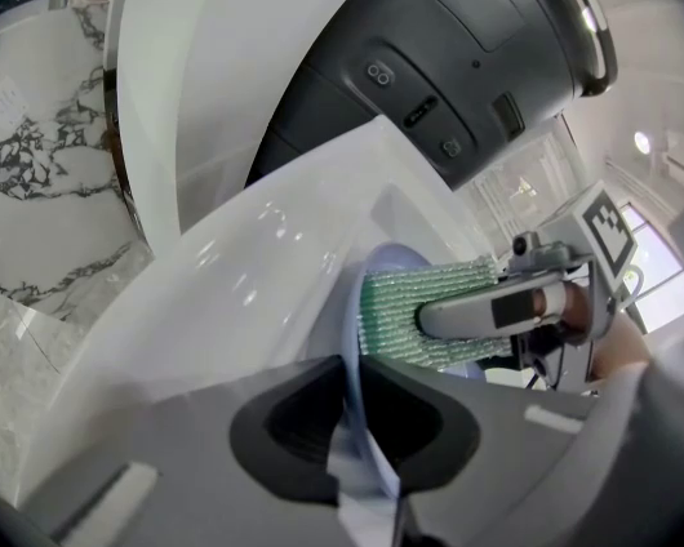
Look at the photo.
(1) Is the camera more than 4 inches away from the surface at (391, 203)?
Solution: Yes.
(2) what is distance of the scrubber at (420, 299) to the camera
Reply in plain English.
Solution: Close to 5.3 inches.
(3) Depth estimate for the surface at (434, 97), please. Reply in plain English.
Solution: Its depth is about 11.2 inches.
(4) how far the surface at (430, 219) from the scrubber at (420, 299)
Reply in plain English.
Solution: Looks like 6.8 inches.
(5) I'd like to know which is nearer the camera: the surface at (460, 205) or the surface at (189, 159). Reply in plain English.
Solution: The surface at (189, 159) is closest.
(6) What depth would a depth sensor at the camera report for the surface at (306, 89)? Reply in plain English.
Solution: Approximately 12.2 inches.
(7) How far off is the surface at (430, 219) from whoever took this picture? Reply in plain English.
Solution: The surface at (430, 219) sits about 10.2 inches away.
